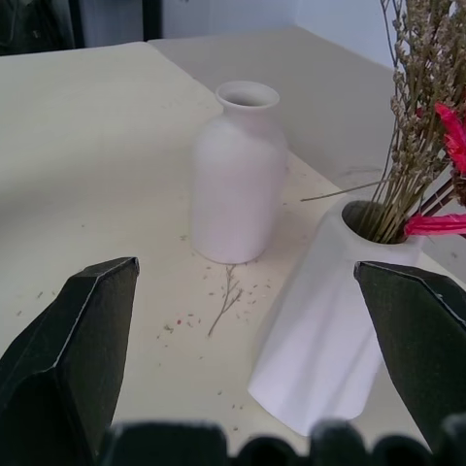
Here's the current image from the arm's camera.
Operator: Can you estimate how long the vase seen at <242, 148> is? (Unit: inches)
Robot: 5.9
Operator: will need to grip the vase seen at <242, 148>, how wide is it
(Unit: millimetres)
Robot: 72
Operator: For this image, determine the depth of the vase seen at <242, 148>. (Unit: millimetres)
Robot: 271
